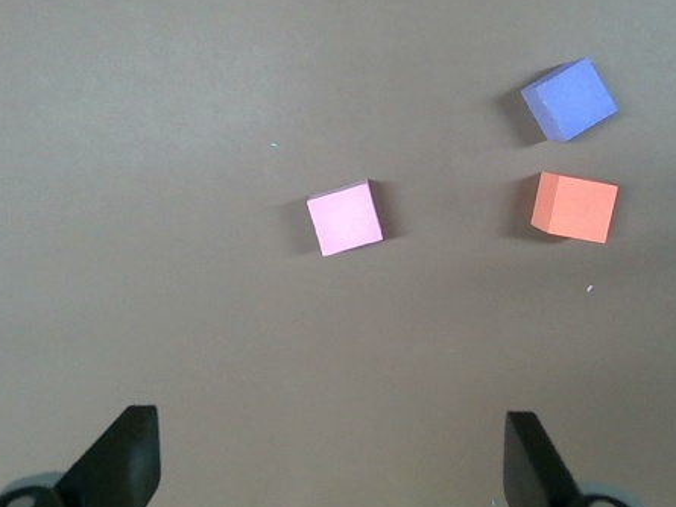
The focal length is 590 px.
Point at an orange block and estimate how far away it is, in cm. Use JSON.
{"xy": [571, 208], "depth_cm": 59.0}
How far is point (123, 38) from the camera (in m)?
0.630
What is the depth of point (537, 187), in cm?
65.1
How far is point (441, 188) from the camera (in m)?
0.651
